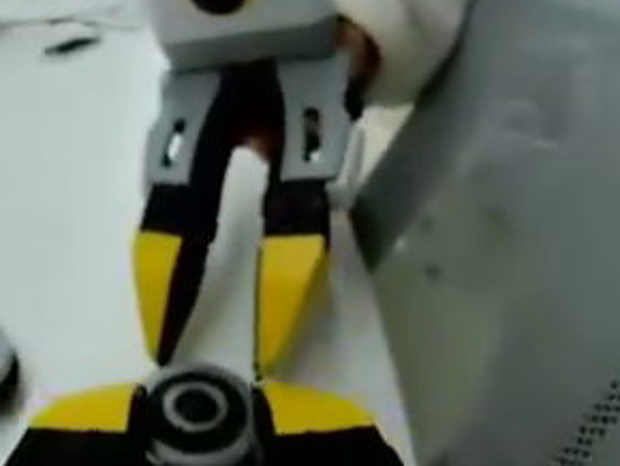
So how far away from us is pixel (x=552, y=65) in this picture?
8.1 inches

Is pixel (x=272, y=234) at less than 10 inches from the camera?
yes

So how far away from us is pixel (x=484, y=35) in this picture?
9.8 inches

